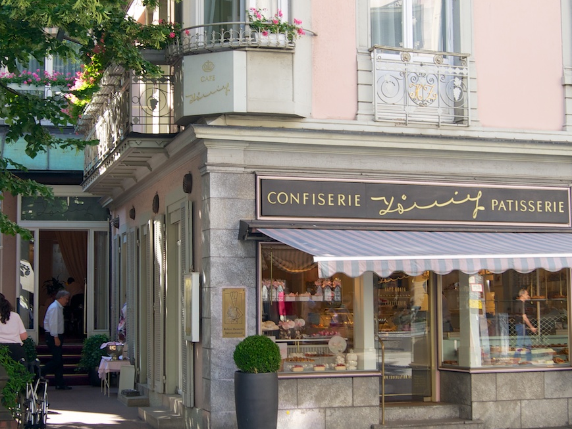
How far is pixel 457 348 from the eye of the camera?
1289 centimetres

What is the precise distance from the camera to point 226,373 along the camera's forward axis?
11304 millimetres

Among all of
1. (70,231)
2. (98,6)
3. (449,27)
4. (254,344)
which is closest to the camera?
(98,6)

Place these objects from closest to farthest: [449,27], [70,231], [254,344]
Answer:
[254,344] → [449,27] → [70,231]

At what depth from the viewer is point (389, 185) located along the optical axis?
12191 mm

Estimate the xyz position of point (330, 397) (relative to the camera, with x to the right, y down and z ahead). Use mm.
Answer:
(540, 2249, 11703)

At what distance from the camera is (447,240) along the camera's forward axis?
11762 mm

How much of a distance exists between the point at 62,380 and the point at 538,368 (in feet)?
29.9

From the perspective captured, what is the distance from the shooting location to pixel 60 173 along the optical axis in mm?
20281

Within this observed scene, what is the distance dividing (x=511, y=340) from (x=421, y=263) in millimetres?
3163

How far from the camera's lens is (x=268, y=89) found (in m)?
11.5

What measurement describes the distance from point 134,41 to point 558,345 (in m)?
7.01

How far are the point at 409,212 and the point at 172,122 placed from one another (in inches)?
131

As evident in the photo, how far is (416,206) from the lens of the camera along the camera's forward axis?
1233 cm

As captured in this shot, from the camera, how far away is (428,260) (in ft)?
34.8

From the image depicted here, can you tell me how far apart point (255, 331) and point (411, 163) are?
3.02m

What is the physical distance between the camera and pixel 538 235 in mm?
12588

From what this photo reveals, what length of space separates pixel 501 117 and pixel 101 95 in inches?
278

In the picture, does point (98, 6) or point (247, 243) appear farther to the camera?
point (247, 243)

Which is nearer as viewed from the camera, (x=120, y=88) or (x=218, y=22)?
(x=218, y=22)

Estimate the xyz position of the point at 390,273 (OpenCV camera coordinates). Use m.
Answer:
(1.15, 0.65, 10.51)

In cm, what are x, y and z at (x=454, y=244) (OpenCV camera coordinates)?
(204, 36, 1154)

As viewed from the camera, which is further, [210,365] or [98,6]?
[210,365]
